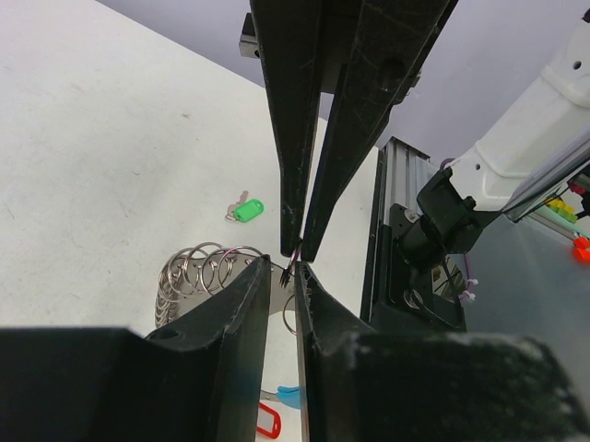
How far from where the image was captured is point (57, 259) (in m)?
0.33

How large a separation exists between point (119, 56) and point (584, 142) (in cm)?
79.2

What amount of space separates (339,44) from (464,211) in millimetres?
355

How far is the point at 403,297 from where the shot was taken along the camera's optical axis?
0.47m

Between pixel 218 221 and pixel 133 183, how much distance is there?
0.351 ft

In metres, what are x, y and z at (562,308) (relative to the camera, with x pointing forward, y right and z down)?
(0.617, 0.465, 0.145)

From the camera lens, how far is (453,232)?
1.430 ft

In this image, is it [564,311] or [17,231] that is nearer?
[17,231]

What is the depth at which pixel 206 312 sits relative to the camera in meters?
0.09

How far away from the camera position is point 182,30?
68.0 cm

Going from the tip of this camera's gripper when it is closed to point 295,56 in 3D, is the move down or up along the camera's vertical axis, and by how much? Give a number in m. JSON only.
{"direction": "up", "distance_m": 0.066}

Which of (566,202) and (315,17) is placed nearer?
(315,17)

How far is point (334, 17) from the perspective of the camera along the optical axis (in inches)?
4.07

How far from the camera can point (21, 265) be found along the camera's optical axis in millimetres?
318

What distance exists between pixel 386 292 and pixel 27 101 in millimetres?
504

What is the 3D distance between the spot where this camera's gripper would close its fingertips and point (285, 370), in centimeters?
24.3

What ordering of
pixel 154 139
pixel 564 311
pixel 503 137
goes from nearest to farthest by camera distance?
pixel 503 137, pixel 154 139, pixel 564 311

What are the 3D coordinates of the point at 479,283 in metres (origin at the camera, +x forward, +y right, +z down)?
(0.570, 0.296, 0.092)

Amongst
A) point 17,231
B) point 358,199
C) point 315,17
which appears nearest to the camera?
point 315,17

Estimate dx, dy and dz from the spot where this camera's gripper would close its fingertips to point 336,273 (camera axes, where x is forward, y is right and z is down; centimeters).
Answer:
(31.3, 6.1, 4.5)

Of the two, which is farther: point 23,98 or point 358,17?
point 23,98

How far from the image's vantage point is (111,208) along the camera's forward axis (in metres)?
0.39

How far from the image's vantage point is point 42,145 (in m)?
0.40

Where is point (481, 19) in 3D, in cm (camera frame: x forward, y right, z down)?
(56.9, 30.0, -32.6)

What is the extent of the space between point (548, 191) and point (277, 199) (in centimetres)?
54.8

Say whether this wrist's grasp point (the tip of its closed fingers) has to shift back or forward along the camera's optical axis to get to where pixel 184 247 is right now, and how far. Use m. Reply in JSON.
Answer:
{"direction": "forward", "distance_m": 0.248}

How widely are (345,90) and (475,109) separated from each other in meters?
0.67
